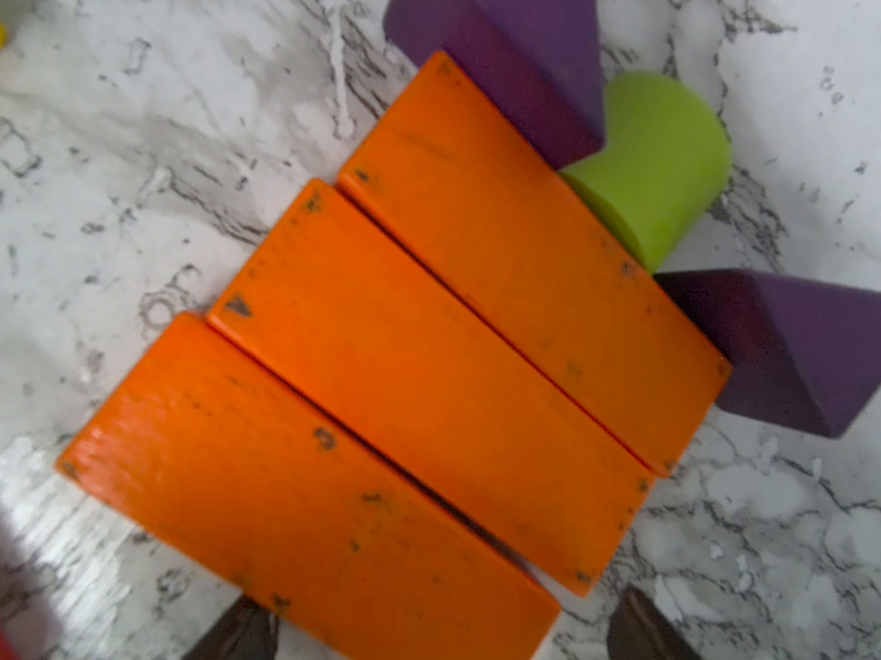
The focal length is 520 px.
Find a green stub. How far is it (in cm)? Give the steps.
Pixel: (653, 163)
Edges: (598, 217), (700, 96)
Span in the image = sqrt((700 - 598)^2 + (217 - 96)^2) = 158 px
Real span ≈ 3.2 cm
Distance from the camera = focal length * real span / span in the image = 520 * 3.2 / 158 = 10.5 cm
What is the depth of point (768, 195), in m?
0.134
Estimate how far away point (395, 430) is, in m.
0.092
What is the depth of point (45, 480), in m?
0.088
